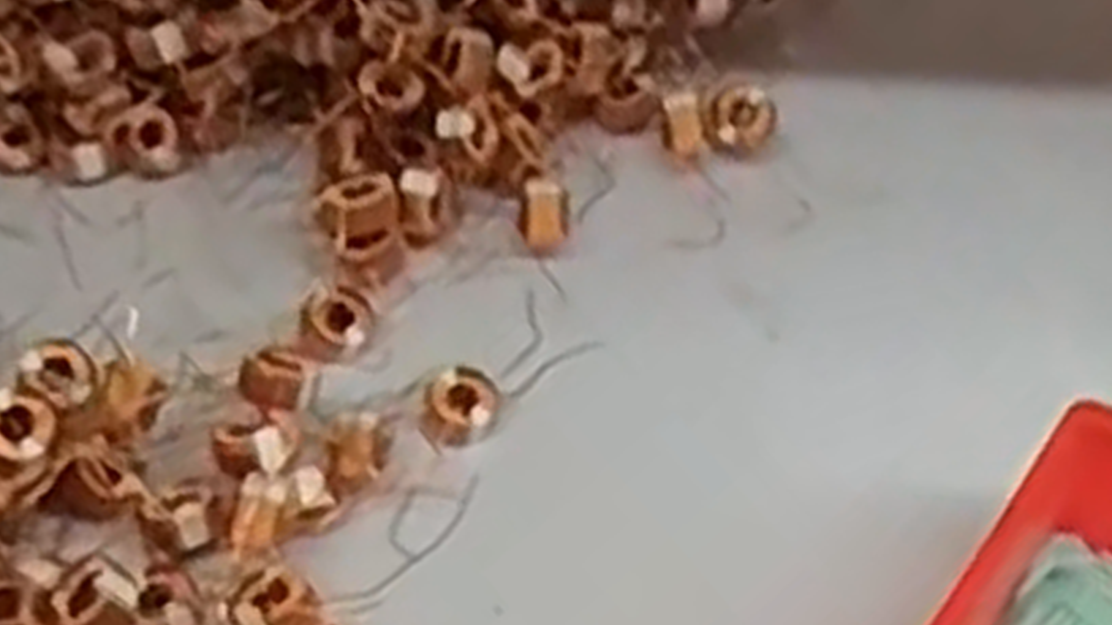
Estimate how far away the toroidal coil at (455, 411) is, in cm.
57.2
